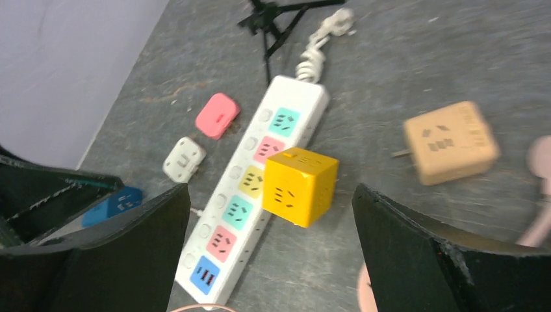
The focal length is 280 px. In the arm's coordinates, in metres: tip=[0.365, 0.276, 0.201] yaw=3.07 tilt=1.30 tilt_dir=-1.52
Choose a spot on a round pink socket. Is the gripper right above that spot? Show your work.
Round pink socket: pixel (366, 298)
Spot straight below the gripper: (343, 230)
Gap right in the picture: about 0.020 m
Gap up in the picture: about -0.065 m
Picture right, in the arm's axes = (cos(yaw), sin(yaw)) = (cos(3.07), sin(3.07)) = (-0.997, 0.072)
Picture up, in the arm's axes = (-sin(yaw), cos(yaw)) = (-0.072, -0.997)
Move = gap right * picture right + gap up * picture up = 0.020 * (-0.997, 0.072) + (-0.065) * (-0.072, -0.997) = (-0.015, 0.066) m
New position = tip + move = (0.365, 0.276) + (-0.015, 0.066) = (0.350, 0.342) m
Distance to move = sqrt((-0.015)^2 + 0.066^2) = 0.068 m
Lined up (within 0.02 m)? 0.068 >= 0.02, so no
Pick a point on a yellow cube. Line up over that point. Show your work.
Yellow cube: pixel (299, 170)
Spot straight below the gripper: (343, 230)
Gap right in the picture: about -0.022 m
Gap up in the picture: about 0.049 m
Picture right, in the arm's axes = (cos(yaw), sin(yaw)) = (cos(3.07), sin(3.07)) = (-0.997, 0.072)
Picture up, in the arm's axes = (-sin(yaw), cos(yaw)) = (-0.072, -0.997)
Move = gap right * picture right + gap up * picture up = -0.022 * (-0.997, 0.072) + 0.049 * (-0.072, -0.997) = (0.018, -0.050) m
New position = tip + move = (0.365, 0.276) + (0.018, -0.050) = (0.383, 0.226) m
Distance to move = sqrt(0.018^2 + (-0.050)^2) = 0.053 m
Lined up before the move (within 0.02 m)? 0.053 >= 0.02, so no
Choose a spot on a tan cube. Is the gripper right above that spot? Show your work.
Tan cube: pixel (452, 145)
Spot straight below the gripper: (343, 230)
Gap right in the picture: about 0.110 m
Gap up in the picture: about 0.056 m
Picture right, in the arm's axes = (cos(yaw), sin(yaw)) = (cos(3.07), sin(3.07)) = (-0.997, 0.072)
Picture up, in the arm's axes = (-sin(yaw), cos(yaw)) = (-0.072, -0.997)
Move = gap right * picture right + gap up * picture up = 0.110 * (-0.997, 0.072) + 0.056 * (-0.072, -0.997) = (-0.114, -0.048) m
New position = tip + move = (0.365, 0.276) + (-0.114, -0.048) = (0.251, 0.228) m
Distance to move = sqrt((-0.114)^2 + (-0.048)^2) = 0.124 m
Lined up (within 0.02 m)? 0.124 >= 0.02, so no
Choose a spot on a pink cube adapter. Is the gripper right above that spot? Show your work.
Pink cube adapter: pixel (219, 113)
Spot straight below the gripper: (343, 230)
Gap right in the picture: about -0.167 m
Gap up in the picture: about 0.181 m
Picture right, in the arm's axes = (cos(yaw), sin(yaw)) = (cos(3.07), sin(3.07)) = (-0.997, 0.072)
Picture up, in the arm's axes = (-sin(yaw), cos(yaw)) = (-0.072, -0.997)
Move = gap right * picture right + gap up * picture up = -0.167 * (-0.997, 0.072) + 0.181 * (-0.072, -0.997) = (0.153, -0.192) m
New position = tip + move = (0.365, 0.276) + (0.153, -0.192) = (0.518, 0.084) m
Distance to move = sqrt(0.153^2 + (-0.192)^2) = 0.246 m
Lined up (within 0.02 m)? 0.246 >= 0.02, so no
